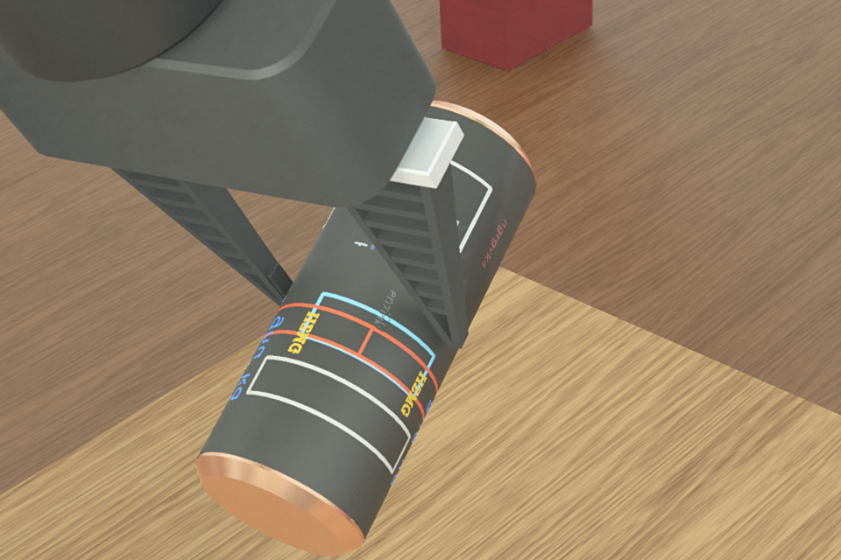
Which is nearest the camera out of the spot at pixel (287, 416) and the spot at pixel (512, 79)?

the spot at pixel (287, 416)

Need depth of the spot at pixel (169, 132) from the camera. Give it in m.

Estimated at 0.41 meters.

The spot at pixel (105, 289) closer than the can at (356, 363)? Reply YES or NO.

NO.

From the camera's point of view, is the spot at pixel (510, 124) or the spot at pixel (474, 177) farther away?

The spot at pixel (510, 124) lies farther out.

